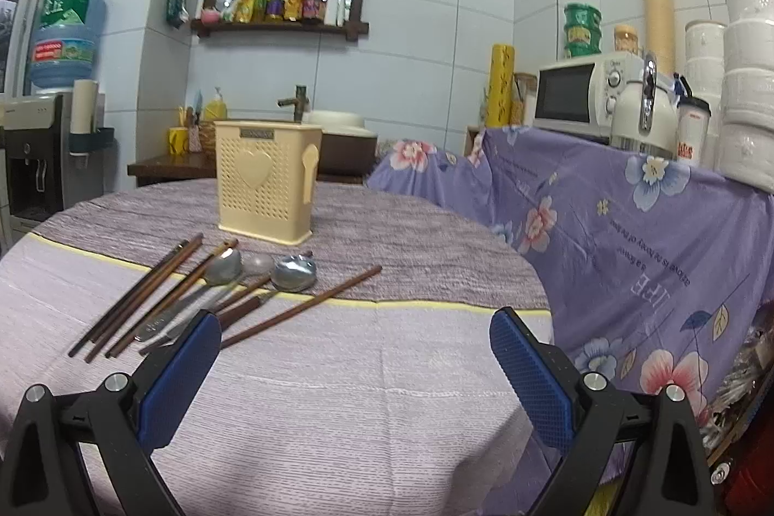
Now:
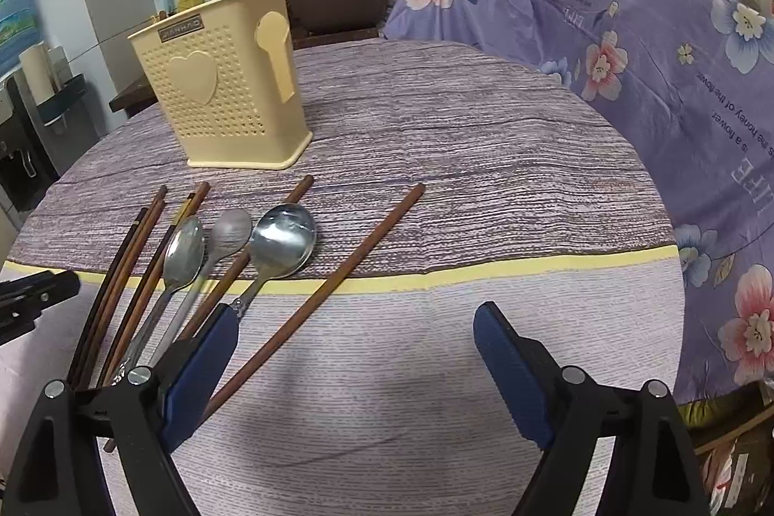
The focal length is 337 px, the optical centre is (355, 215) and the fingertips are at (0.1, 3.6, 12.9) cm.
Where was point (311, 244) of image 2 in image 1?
[312, 276]
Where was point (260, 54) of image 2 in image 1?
[301, 169]
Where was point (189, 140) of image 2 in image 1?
[228, 210]
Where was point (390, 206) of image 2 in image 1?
[359, 273]
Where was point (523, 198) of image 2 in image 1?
[441, 279]
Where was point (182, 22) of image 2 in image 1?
[260, 129]
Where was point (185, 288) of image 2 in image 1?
[221, 286]
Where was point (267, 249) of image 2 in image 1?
[286, 273]
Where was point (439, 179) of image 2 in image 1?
[391, 266]
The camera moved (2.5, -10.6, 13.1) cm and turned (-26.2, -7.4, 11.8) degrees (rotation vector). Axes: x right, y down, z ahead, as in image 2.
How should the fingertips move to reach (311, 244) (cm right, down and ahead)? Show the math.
Match in image 1: (312, 276)
Lens distortion: small
Without the rotation = (312, 276) rotated by (26.2, 7.4, -11.8) degrees = (353, 123)
Shift in y = 123 - 244 = -121 px
Pixels from centre = 123 - 215 = -92 px
Depth = (focal length * move down - pixels from centre * move ahead) / shift = (337 * (-10.6) - (-92) * 13.1) / (-121) = (-3572.2 - (-1205.2)) / (-121) = -2367 / (-121) = 19.6 cm
Right of the camera = (x - centre x) * depth / focal length = (311 - 355) * 19.6 / 337 = -2.6 cm
Down from the camera = (y - centre y) * depth / focal length = (244 - 215) * 19.6 / 337 = 1.7 cm
From the fingertips = (right, down, depth) - fingertips = (-2.6, 1.7, 19.6) - (0.1, 3.6, 12.9) = (-2.7, -1.9, 6.7) cm
If I closed now, would that point be between the fingertips? no
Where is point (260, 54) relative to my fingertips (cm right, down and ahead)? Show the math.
Match in image 1: (301, 169)
Lens distortion: too large to triangulate
Estimated depth ~ 22.3 cm
Right of the camera ~ -7.0 cm
Down from the camera ~ -11.9 cm
From the fingertips = (right, down, depth) - fingertips = (-7.0, -11.9, 22.3) - (0.1, 3.6, 12.9) = (-7.1, -15.5, 9.4) cm
If I closed now, would that point be between the fingertips? no
